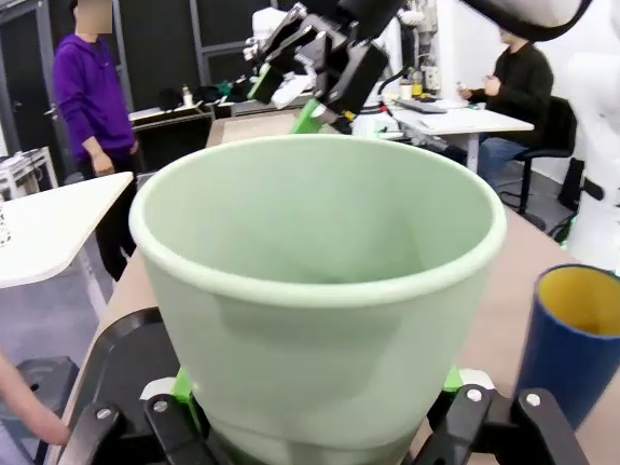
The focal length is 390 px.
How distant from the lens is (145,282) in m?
0.488

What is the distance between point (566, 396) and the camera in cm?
18.5

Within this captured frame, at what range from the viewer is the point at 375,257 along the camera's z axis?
134 mm

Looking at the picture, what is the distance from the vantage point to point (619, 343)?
0.509ft

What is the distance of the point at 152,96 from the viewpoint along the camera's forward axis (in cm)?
427.5

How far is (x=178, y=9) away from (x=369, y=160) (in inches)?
188.29

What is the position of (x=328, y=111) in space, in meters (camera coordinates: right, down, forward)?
(0.014, -0.096, 0.302)

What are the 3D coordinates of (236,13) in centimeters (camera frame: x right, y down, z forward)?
(-85.2, -251.7, 396.4)

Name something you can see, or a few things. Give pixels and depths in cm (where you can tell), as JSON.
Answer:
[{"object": "tumbler", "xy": [317, 279]}, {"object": "mug", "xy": [575, 339], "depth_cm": 16.8}]

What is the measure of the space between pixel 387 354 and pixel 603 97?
625 mm

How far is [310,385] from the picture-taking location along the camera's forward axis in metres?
0.067

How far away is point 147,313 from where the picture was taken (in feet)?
1.316

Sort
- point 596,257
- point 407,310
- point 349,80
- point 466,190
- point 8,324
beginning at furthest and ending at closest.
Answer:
point 8,324 > point 596,257 > point 349,80 > point 466,190 > point 407,310

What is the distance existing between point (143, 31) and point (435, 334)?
493.6cm

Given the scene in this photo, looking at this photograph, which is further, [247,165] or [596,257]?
[596,257]

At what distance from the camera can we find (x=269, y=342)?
0.062m

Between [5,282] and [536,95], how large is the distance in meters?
2.403

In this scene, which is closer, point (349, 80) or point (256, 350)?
point (256, 350)
